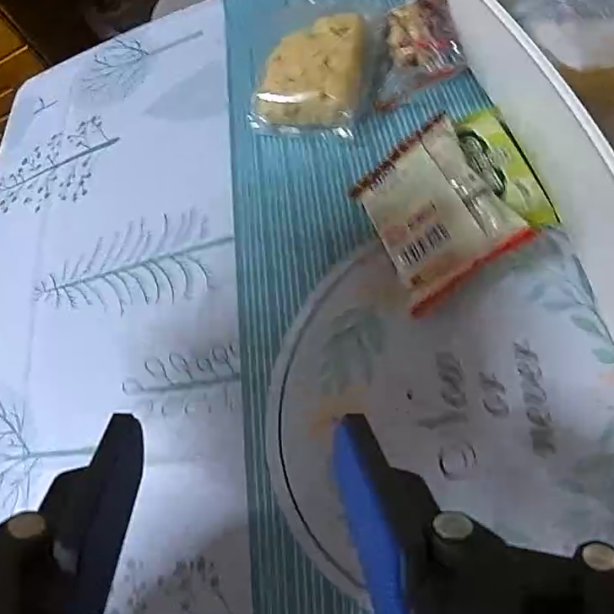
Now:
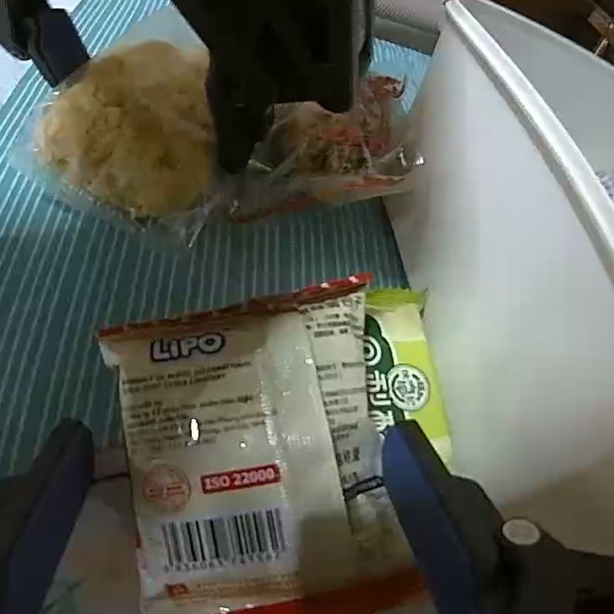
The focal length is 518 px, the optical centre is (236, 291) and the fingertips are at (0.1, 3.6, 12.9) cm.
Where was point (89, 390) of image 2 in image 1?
[349, 218]
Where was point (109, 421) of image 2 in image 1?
[364, 227]
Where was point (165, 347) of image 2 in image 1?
[375, 183]
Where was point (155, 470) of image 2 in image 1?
[390, 229]
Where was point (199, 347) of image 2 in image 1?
[388, 176]
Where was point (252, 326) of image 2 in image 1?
[404, 157]
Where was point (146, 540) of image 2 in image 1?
[397, 264]
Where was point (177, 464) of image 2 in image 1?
[397, 223]
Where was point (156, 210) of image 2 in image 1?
[343, 120]
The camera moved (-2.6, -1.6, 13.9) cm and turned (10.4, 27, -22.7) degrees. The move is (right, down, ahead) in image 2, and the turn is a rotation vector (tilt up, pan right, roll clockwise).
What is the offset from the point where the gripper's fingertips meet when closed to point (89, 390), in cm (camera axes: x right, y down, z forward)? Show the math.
Match in image 1: (349, 218)
Lens distortion: small
Corrected for the turn = (349, 218) rotated by (-10.4, -27, 22.7) degrees = (107, 312)
Parallax in y = 312 - 390 = -78 px
Pixels from centre = 312 - 291 = 21 px
Depth = (focal length * move down - pixels from centre * move ahead) / parallax = (518 * (-1.6) - 21 * 13.9) / (-78) = (-828.8 - 291.9) / (-78) = -1120.7 / (-78) = 14.4 cm
Right of the camera ≈ -4.3 cm
Down from the camera ≈ 2.9 cm
Offset = (right, down, depth) - fingertips = (-4.3, 2.9, 14.4) - (0.1, 3.6, 12.9) = (-4.4, -0.7, 1.5) cm
Between the fingers? no
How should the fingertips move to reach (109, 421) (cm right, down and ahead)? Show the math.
Match in image 1: (364, 227)
Lens distortion: small
Corrected for the turn = (364, 227) rotated by (-10.4, -27, 22.7) degrees = (117, 326)
Parallax in y = 326 - 421 = -95 px
Pixels from centre = 326 - 291 = 35 px
Depth = (focal length * move down - pixels from centre * move ahead) / parallax = (518 * (-1.6) - 35 * 13.9) / (-95) = (-828.8 - 486.5) / (-95) = -1315.3 / (-95) = 13.8 cm
Right of the camera ≈ -3.6 cm
Down from the camera ≈ 3.6 cm
Offset = (right, down, depth) - fingertips = (-3.6, 3.6, 13.8) - (0.1, 3.6, 12.9) = (-3.7, 0.0, 0.9) cm
Between the fingers? maybe
